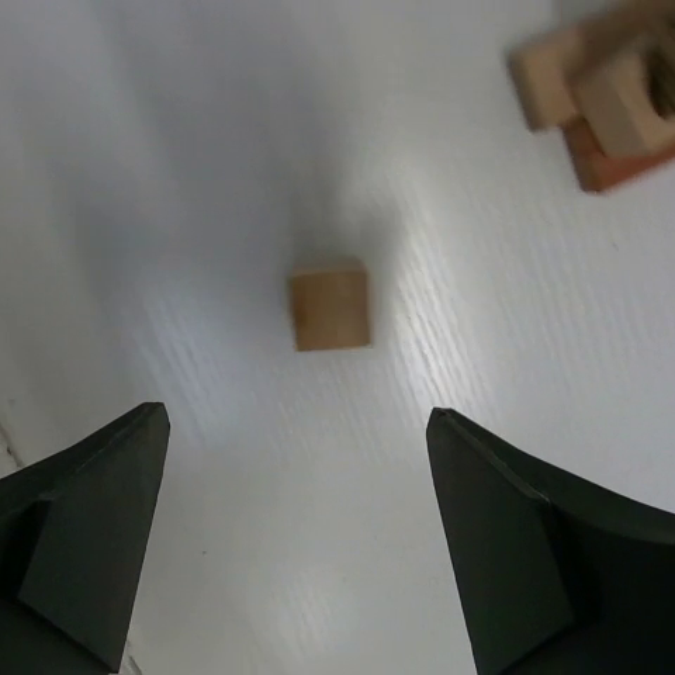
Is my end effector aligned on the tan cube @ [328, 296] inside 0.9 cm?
No.

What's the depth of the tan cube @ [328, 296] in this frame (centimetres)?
About 20.6 cm.

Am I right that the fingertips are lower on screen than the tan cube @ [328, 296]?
Yes.

